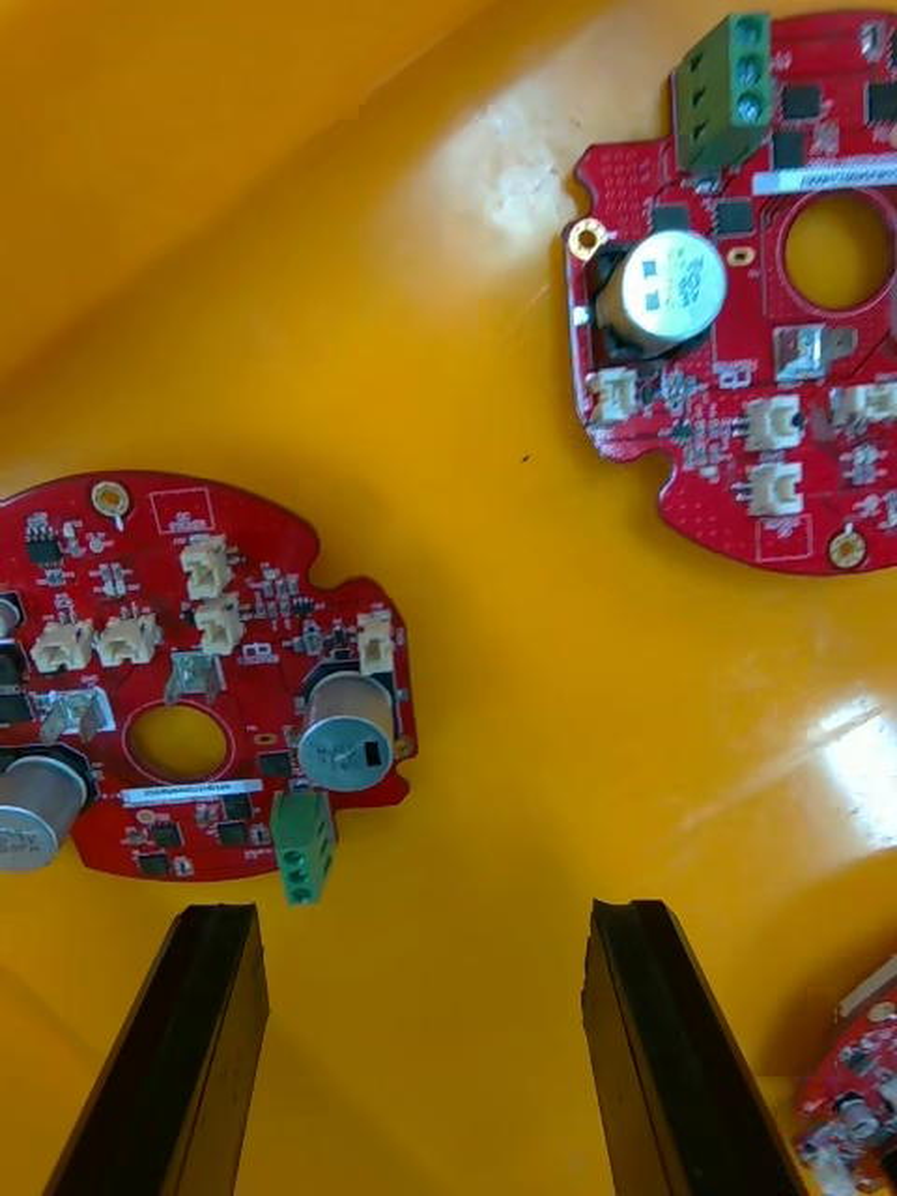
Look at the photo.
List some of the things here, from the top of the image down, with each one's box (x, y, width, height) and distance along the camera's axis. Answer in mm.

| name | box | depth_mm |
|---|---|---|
| red circuit board | [564, 11, 333, 563] | 119 |
| red circuit board | [0, 471, 417, 409] | 123 |

